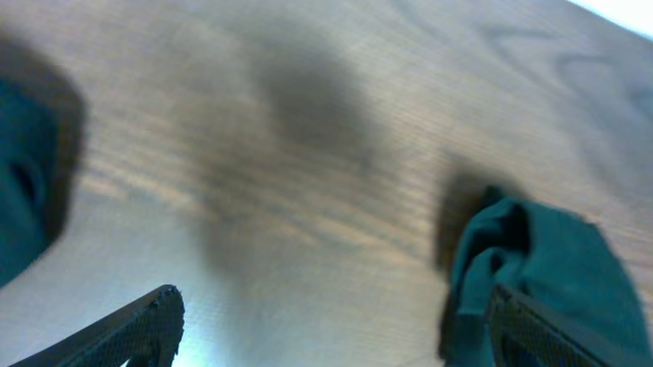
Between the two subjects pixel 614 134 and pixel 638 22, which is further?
pixel 638 22

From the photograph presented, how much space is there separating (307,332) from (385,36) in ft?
0.84

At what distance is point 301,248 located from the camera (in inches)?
9.30

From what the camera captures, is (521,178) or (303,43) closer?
(303,43)

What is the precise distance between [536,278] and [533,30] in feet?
0.93

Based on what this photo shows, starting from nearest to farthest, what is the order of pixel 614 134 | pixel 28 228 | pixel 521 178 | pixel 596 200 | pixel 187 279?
pixel 28 228
pixel 187 279
pixel 521 178
pixel 596 200
pixel 614 134

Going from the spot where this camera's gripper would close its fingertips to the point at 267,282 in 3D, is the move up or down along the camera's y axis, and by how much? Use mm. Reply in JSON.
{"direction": "down", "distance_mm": 33}

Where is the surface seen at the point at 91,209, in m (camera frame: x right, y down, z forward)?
(-0.148, 0.016, 0.204)

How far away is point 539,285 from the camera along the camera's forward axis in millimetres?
219

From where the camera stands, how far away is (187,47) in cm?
24.4

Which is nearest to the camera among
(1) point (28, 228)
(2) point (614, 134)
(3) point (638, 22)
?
(1) point (28, 228)

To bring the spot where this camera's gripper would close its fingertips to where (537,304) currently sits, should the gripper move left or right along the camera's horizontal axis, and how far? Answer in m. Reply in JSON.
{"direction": "right", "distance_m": 0.049}

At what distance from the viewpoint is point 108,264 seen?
0.20 metres

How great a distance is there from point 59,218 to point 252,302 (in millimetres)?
128

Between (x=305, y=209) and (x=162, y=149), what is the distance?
0.349 ft

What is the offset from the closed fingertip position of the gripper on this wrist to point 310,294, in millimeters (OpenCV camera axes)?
(-12, 43, 136)

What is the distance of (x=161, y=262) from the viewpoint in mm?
209

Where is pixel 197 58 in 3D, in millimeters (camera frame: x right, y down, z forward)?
(-98, -93, 245)

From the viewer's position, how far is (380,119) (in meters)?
0.28

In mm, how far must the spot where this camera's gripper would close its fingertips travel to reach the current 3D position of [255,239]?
142

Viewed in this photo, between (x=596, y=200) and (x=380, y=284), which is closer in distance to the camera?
(x=380, y=284)

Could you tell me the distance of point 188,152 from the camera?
0.750 ft

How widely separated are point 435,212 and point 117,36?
273mm

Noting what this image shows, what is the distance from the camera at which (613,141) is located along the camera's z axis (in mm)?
355

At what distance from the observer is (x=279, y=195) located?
9.44 inches

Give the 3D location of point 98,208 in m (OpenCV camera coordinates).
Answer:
(-0.145, 0.015, 0.206)

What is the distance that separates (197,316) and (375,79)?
22.7 centimetres
